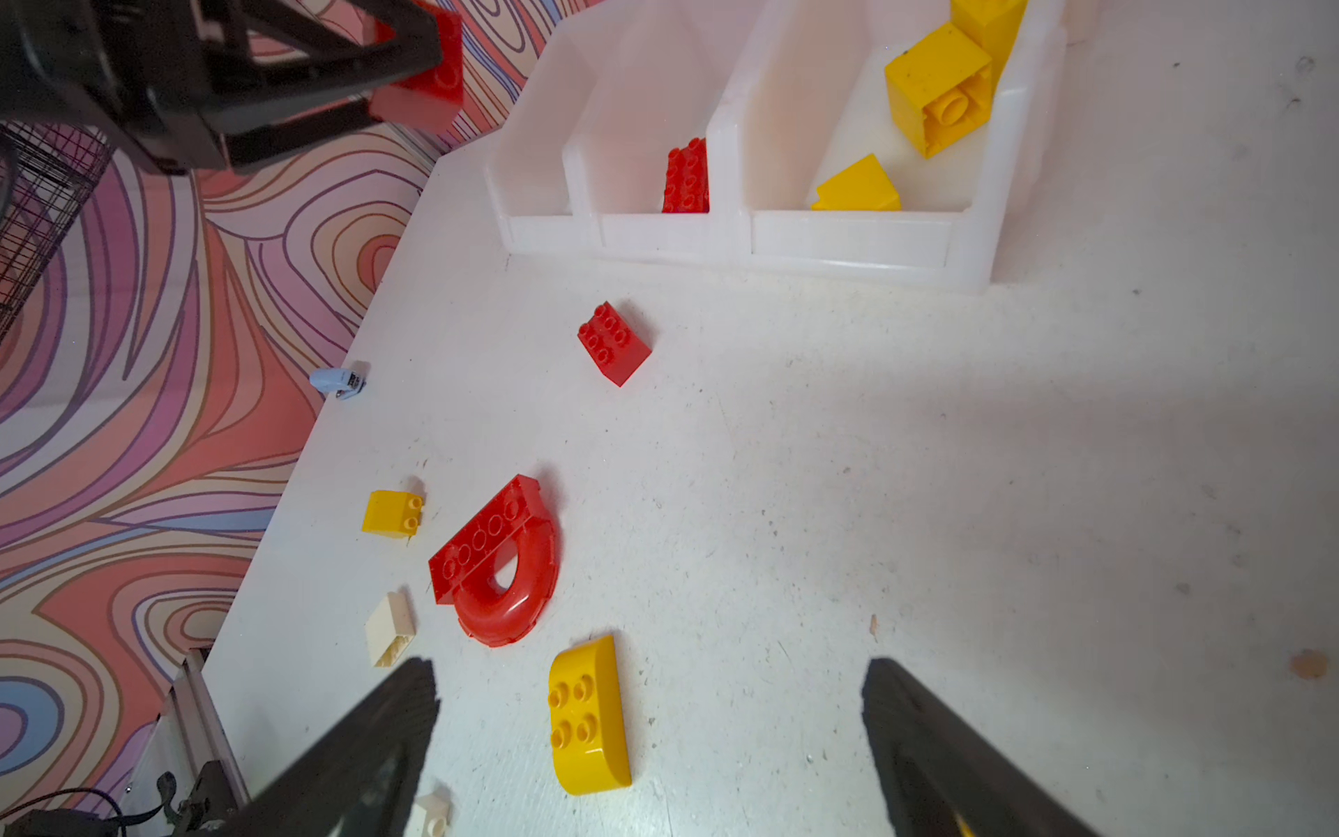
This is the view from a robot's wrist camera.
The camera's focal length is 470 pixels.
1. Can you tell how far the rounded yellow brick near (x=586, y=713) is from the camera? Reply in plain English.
The range from the camera to the rounded yellow brick near (x=586, y=713) is 23.1 centimeters.
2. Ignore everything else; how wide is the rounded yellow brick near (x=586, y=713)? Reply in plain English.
The rounded yellow brick near (x=586, y=713) is roughly 3.7 centimeters across.
